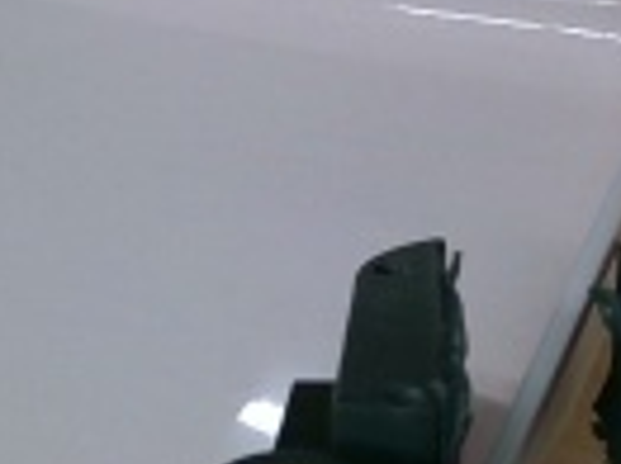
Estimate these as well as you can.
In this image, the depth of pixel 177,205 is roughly 0.18 meters.
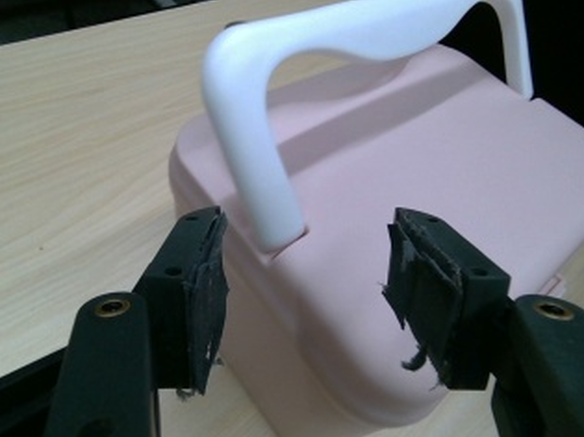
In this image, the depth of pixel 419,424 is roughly 0.27 meters.
